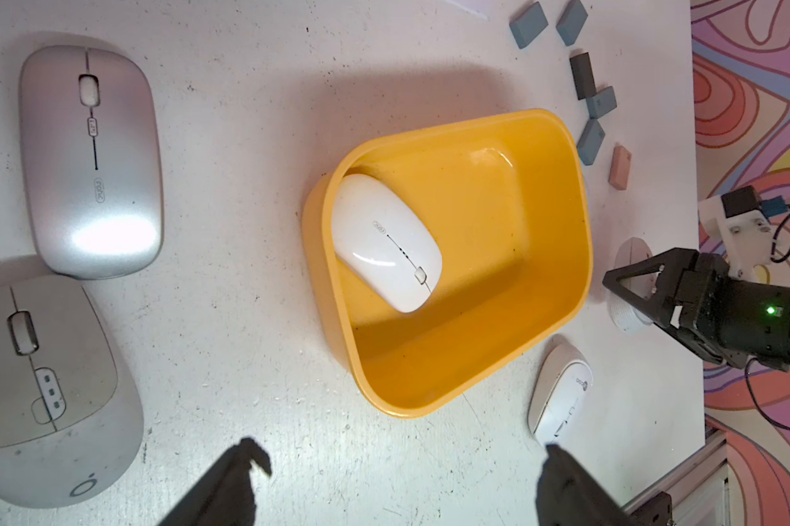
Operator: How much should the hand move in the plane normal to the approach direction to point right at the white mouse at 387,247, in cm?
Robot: left by 0.5, then down by 5.0
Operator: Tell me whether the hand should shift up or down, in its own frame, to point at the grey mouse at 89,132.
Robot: up
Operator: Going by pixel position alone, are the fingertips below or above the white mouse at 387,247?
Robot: below
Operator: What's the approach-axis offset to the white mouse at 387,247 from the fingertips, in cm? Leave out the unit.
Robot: 19.3
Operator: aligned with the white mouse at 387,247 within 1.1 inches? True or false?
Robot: false
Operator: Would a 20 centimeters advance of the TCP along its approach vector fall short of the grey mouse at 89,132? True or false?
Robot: false
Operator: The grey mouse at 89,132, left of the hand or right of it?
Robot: left
